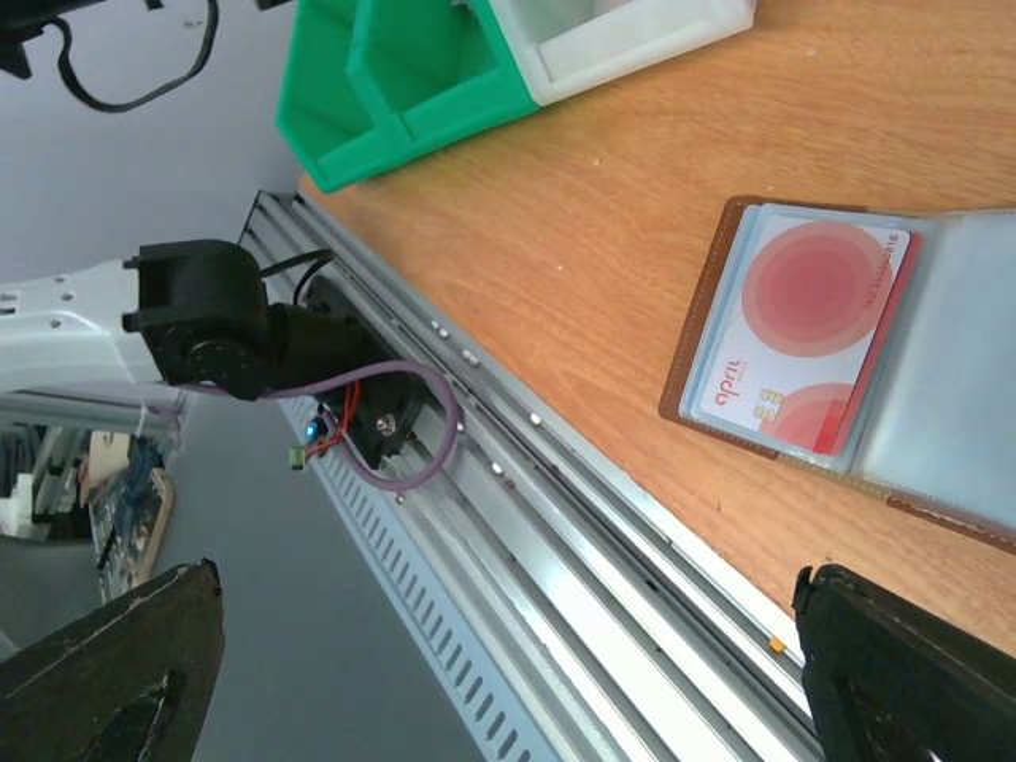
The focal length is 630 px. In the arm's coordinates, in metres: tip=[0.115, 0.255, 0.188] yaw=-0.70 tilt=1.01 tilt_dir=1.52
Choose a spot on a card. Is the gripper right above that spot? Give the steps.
Card: at (791, 361)
Where the gripper would land: (863, 577)
Error right in the image ≈ -0.010 m
Error up in the image ≈ 0.080 m
Image right, in the arm's axes = (cos(yaw), sin(yaw)) = (cos(-0.70), sin(-0.70)) = (0.765, -0.644)
Image up, in the arm's axes = (-sin(yaw), cos(yaw)) = (0.644, 0.765)
Move = error right · image right + error up · image up = -0.010 · (0.765, -0.644) + 0.080 · (0.644, 0.765) = (0.044, 0.068) m
Target = tip + move = (0.115, 0.255) + (0.044, 0.068) = (0.159, 0.323) m
Distance to move = √(0.044² + 0.068²) = 0.081 m
Lined up (within 0.02 m)? 0.081 ≥ 0.02, so no
